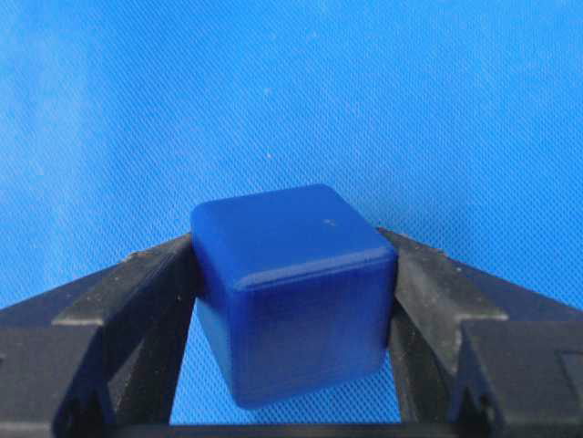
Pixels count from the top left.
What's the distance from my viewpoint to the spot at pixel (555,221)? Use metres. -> 0.186m
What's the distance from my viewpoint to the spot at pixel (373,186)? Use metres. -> 0.190m
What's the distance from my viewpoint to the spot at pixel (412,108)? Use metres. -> 0.195m
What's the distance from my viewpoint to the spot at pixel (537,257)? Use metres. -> 0.184m
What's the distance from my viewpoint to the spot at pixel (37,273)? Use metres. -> 0.185m
